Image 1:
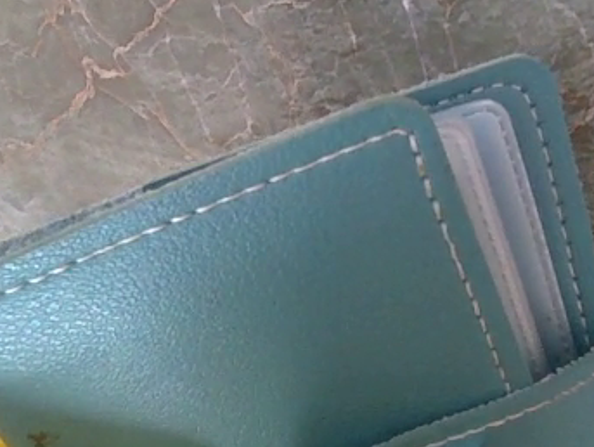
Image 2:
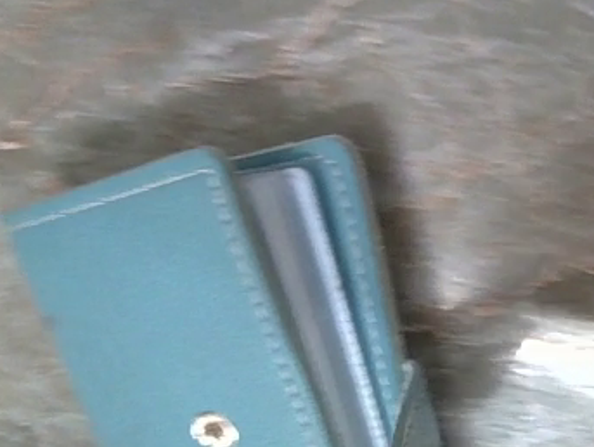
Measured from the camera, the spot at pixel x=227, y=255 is 0.116 m away.
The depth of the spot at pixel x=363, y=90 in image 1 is 0.120 m.
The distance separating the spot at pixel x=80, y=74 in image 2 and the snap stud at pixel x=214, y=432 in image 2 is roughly 0.080 m.
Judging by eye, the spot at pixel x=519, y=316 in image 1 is 0.090 m from the camera.
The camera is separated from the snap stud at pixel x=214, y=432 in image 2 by 0.131 m.
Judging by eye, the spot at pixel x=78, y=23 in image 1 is 0.164 m from the camera.
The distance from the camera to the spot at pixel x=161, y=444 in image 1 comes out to 0.092 m.
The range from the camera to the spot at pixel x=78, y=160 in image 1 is 0.183 m.
